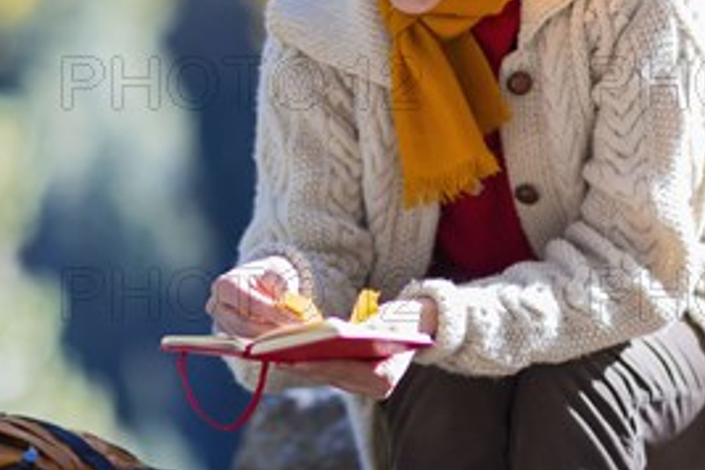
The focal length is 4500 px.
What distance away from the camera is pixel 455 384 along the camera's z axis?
18.0 feet

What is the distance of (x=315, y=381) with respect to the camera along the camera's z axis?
205 inches

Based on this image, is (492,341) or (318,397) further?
(318,397)

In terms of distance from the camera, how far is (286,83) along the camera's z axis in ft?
19.1

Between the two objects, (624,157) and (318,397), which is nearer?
(624,157)

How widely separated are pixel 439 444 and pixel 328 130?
533 millimetres

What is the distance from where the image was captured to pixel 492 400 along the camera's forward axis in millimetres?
5506

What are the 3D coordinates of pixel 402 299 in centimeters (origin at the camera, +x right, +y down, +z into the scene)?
(6, 8, 527)

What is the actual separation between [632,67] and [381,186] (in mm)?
411

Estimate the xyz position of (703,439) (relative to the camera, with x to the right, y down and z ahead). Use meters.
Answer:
(0.45, 0.26, 5.79)

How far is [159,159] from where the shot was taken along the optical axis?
2850 centimetres

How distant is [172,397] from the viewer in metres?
27.9

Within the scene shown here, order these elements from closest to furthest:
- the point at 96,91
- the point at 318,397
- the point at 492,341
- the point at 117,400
the point at 492,341 < the point at 318,397 < the point at 117,400 < the point at 96,91

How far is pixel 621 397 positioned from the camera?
5.38 meters

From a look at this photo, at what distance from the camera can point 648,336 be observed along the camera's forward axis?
18.2ft

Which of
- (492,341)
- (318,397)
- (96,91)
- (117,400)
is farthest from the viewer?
(96,91)

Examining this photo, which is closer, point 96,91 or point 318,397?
point 318,397

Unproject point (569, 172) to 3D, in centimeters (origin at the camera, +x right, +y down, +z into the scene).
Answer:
(27, -8, 571)

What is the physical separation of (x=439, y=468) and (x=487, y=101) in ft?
1.60

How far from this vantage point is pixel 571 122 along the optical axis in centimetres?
566

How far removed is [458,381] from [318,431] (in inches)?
74.8

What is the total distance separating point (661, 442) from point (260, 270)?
565 millimetres

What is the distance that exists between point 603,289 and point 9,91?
25.7 meters
